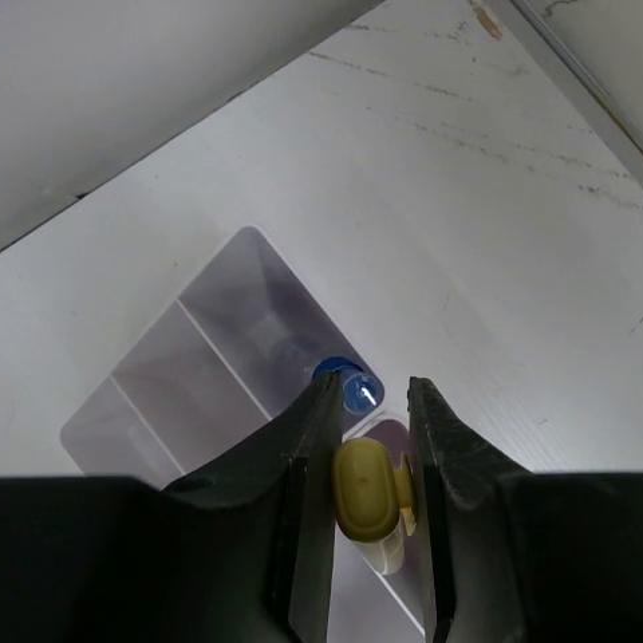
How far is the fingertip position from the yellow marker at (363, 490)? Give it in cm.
3.4

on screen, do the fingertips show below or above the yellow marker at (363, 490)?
above

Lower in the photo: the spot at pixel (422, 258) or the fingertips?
the fingertips

